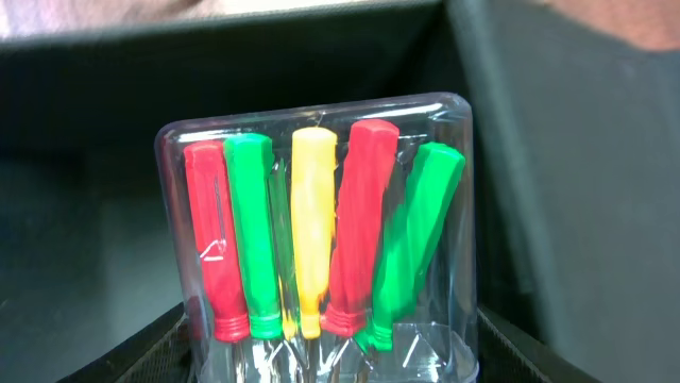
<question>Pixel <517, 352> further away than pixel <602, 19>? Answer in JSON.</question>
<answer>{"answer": false}</answer>
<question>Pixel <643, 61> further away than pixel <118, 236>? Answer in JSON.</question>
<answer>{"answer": true}</answer>
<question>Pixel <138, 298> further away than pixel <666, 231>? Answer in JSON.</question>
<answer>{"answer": false}</answer>
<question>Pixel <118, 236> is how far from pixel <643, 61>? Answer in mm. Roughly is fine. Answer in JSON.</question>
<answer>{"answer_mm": 282}</answer>
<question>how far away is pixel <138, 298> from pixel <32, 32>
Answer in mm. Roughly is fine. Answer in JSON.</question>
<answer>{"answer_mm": 122}</answer>
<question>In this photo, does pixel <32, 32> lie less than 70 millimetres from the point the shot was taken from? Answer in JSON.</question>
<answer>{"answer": false}</answer>
